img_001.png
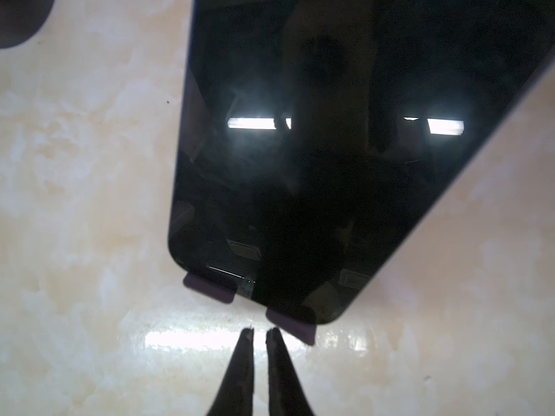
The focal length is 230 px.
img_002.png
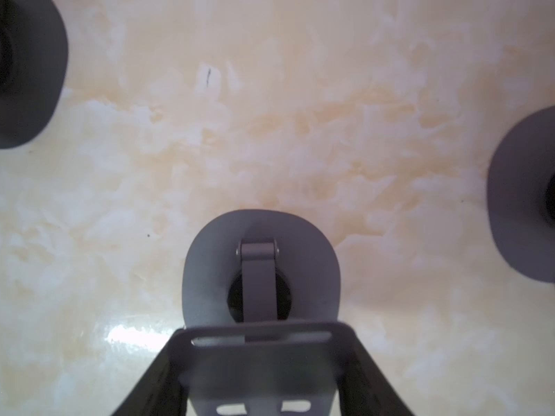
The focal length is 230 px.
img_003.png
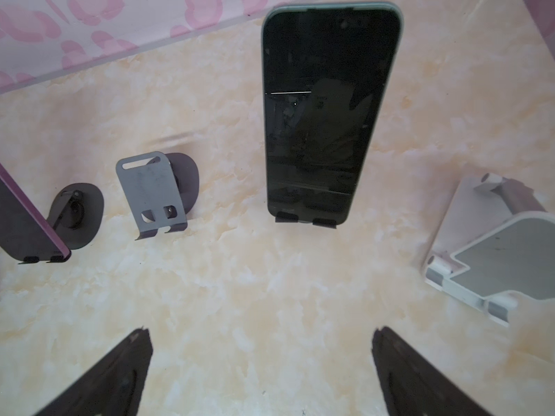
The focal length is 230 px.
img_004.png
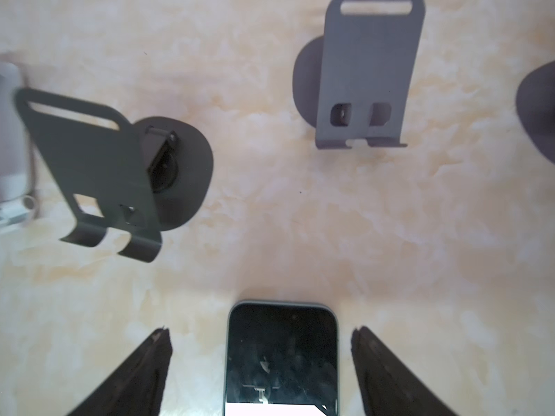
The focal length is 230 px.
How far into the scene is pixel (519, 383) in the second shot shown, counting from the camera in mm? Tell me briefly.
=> Maybe 132 mm.
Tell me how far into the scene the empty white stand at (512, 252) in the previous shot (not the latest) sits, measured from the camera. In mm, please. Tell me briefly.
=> The depth is 168 mm.
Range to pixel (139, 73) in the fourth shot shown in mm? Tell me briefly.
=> I'd say 186 mm.
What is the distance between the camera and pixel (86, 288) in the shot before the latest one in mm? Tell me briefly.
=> I'd estimate 261 mm.
